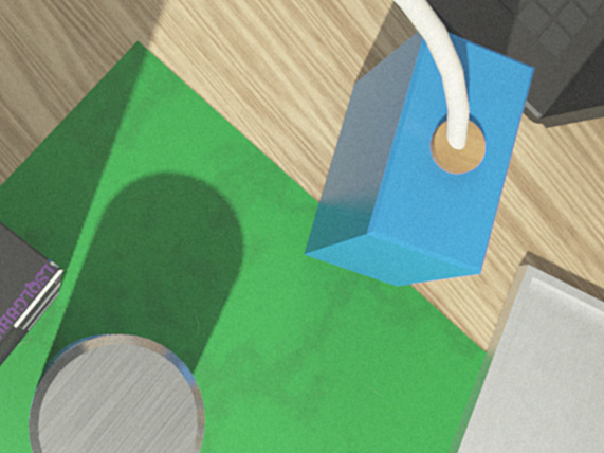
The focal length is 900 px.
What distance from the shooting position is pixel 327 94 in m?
0.533

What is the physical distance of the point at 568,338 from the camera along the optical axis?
55.2 cm

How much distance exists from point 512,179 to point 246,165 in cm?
16.7

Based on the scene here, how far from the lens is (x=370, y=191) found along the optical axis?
0.430 m

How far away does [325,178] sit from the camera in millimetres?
526

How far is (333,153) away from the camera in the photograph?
52.6cm

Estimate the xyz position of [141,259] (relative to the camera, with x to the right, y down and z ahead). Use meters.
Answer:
(-0.089, 0.018, 0.491)

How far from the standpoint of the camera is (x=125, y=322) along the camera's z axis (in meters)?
0.484

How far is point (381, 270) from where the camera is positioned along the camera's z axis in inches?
19.40

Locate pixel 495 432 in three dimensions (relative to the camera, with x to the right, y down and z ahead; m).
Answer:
(0.114, 0.121, 0.532)

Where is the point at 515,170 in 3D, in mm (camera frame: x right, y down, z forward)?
(131, -34, 560)

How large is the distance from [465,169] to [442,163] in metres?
0.012

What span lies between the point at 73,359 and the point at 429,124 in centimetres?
19.5

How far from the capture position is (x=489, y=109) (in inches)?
17.16

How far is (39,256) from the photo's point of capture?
28.8 centimetres
